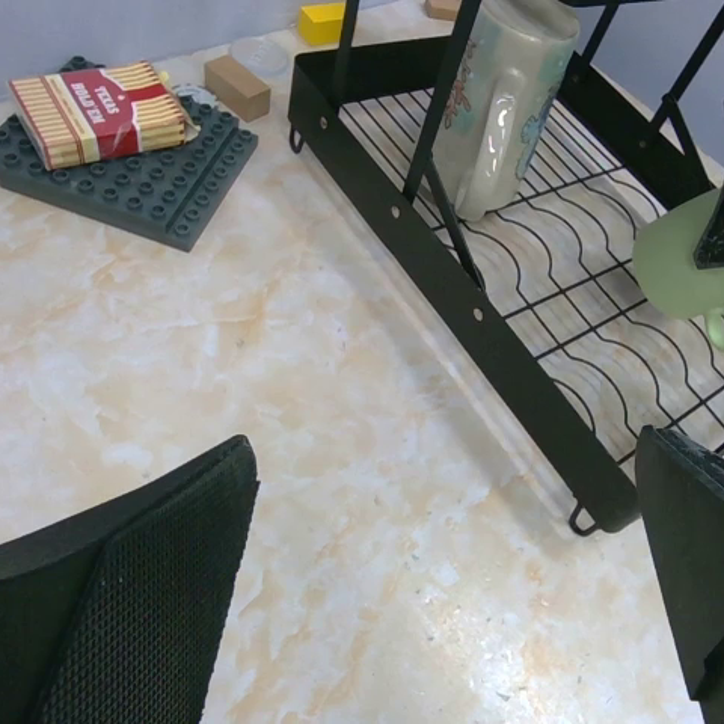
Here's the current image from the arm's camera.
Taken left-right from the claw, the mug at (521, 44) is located 4.1 cm right.
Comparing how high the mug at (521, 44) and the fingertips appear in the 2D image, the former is higher.
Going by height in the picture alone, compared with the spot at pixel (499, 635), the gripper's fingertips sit higher.
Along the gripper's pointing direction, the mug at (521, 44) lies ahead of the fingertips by 33.6 cm.
